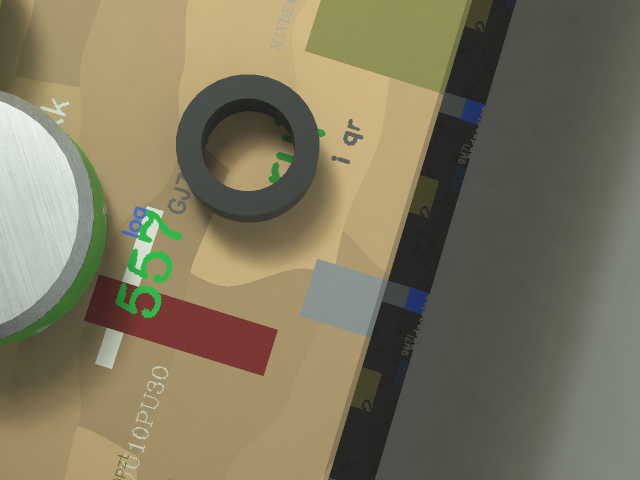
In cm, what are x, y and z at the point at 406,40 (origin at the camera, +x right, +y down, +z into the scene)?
(3.1, -7.3, 38.3)

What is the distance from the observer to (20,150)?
1.111 ft

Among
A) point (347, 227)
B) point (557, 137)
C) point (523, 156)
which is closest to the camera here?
point (347, 227)

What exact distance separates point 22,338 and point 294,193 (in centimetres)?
10.5

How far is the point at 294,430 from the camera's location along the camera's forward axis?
36.7 cm

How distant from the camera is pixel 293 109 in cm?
36.0

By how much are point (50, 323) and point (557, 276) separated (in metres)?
0.379

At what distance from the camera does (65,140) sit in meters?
0.342

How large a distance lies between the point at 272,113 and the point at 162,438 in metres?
0.120

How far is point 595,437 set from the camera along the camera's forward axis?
48.4cm

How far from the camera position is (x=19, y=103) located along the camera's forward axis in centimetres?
34.2

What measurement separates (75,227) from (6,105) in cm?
4.6

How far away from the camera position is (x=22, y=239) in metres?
0.336

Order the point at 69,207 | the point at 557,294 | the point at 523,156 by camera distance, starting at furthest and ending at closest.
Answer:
the point at 523,156, the point at 557,294, the point at 69,207

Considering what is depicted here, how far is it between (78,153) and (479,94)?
39.73 inches

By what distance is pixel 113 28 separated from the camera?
1.246ft

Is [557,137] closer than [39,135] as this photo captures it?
No

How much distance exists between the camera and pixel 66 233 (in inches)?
13.24

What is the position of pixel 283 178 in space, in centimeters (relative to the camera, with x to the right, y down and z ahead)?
(-1.2, -2.1, 35.7)

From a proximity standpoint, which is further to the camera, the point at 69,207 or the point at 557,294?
the point at 557,294

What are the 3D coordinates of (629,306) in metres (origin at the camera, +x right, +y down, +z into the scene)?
(0.145, 0.031, 0.493)

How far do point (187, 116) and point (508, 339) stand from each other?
43.5 cm
